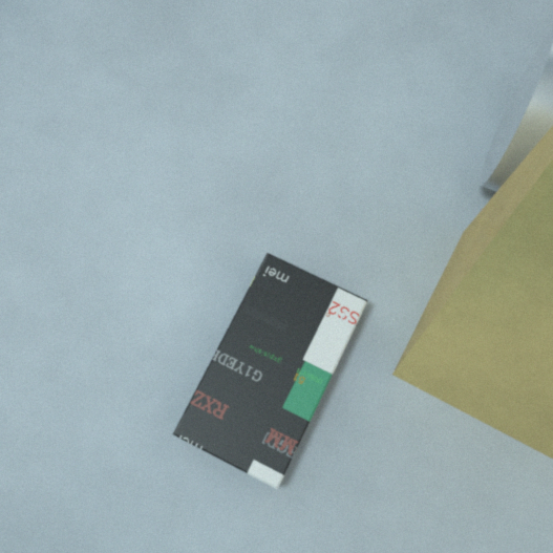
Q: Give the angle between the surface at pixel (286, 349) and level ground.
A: around 0°
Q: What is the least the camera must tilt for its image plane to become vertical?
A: around 75°
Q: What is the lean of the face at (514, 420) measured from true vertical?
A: around 20°
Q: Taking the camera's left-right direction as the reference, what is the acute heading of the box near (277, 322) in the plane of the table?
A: around 64°
